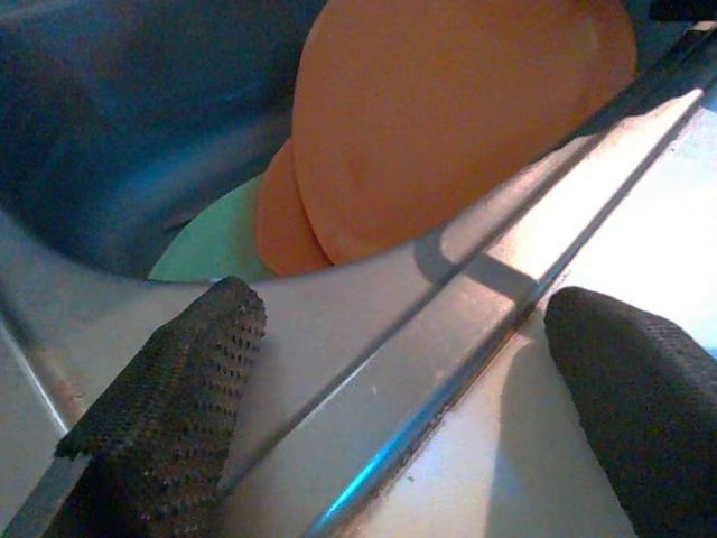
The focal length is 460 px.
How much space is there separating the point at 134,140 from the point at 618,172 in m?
0.384

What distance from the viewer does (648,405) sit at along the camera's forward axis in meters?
0.067

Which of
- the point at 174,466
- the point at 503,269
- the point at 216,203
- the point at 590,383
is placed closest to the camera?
the point at 174,466

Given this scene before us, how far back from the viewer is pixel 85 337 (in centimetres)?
11.5

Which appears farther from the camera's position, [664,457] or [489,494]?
[489,494]

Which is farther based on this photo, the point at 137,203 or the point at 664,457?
the point at 137,203

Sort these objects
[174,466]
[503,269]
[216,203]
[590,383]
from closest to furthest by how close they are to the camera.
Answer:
[174,466] → [590,383] → [503,269] → [216,203]

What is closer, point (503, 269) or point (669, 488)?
point (669, 488)

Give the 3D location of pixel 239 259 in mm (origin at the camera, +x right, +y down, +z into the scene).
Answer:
(-91, -8, 333)

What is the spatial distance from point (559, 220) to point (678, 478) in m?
0.076

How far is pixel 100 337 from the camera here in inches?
4.53

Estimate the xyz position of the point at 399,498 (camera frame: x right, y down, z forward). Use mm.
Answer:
(7, 45, 90)

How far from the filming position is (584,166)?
134mm

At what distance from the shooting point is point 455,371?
4.09 inches

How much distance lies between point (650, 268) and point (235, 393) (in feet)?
0.357

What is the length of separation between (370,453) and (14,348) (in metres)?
0.093

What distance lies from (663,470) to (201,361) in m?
0.070

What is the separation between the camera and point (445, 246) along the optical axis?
0.409 feet

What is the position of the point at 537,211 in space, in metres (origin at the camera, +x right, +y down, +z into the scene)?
(0.049, -0.016, 0.126)

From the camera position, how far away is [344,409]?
0.098 m

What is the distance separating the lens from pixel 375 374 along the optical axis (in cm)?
10.3

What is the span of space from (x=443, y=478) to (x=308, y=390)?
0.034 metres

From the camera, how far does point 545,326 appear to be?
106 mm
